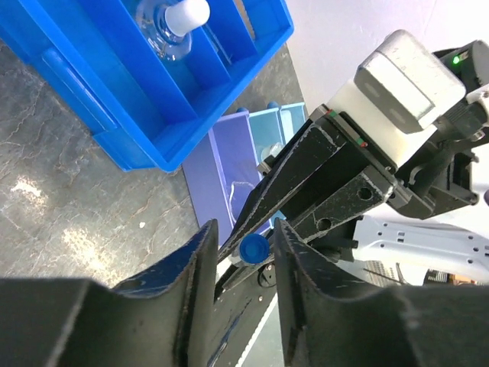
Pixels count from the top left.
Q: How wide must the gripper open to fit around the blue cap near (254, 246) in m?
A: 0.014 meters
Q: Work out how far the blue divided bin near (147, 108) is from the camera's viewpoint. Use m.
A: 0.358 meters
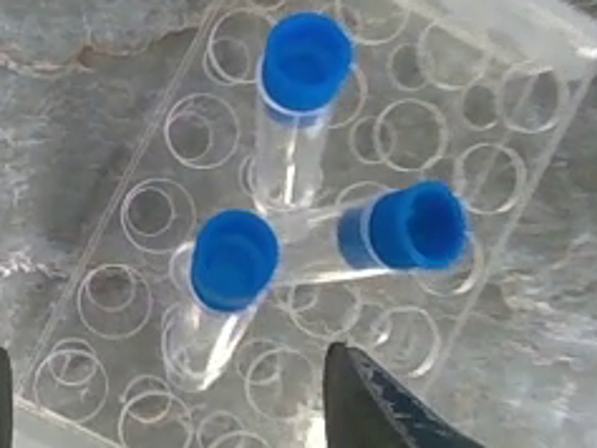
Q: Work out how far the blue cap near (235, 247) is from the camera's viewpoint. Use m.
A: 0.144 meters
